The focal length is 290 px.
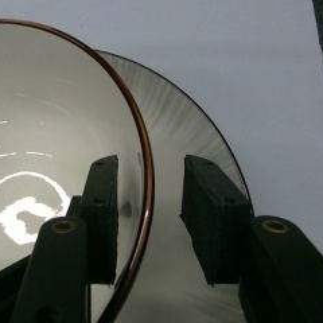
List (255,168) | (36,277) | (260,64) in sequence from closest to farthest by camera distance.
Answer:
(36,277)
(255,168)
(260,64)

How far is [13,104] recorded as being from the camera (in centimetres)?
12.4

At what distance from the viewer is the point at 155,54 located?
0.574 feet

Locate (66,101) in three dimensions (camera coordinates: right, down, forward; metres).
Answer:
(-0.041, -0.026, 0.123)

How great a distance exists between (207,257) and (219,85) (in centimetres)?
11.3

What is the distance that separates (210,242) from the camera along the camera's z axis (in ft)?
0.254

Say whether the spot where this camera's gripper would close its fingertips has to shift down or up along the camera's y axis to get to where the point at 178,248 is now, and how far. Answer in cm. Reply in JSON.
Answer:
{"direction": "down", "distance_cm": 2.9}

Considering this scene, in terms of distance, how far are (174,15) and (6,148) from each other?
0.131m

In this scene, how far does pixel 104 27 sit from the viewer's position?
183mm

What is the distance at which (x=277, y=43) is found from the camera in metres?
0.178

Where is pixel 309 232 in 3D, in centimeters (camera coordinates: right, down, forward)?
(6.5, 3.2, 14.0)

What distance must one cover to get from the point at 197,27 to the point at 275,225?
0.484 feet

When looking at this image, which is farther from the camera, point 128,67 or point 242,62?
point 242,62

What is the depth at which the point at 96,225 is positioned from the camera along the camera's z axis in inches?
2.81

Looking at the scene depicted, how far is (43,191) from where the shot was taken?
13.0cm

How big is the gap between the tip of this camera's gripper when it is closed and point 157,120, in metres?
0.038

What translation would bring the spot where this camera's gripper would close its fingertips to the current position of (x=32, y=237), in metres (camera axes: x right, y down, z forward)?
(-0.052, 0.025, 0.012)

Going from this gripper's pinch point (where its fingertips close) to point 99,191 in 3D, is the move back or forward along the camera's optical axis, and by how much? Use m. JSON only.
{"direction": "back", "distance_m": 0.036}

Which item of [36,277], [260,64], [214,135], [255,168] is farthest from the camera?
[260,64]

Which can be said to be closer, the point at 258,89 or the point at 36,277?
the point at 36,277

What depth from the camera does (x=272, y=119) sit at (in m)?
0.160

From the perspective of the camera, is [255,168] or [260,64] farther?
[260,64]

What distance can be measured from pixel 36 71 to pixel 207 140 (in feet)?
0.246

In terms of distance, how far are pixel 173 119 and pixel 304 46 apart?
101mm

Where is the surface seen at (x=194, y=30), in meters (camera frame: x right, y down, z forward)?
(0.020, -0.080, 0.182)

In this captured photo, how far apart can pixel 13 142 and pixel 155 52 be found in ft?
0.316

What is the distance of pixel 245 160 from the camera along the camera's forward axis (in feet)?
0.498
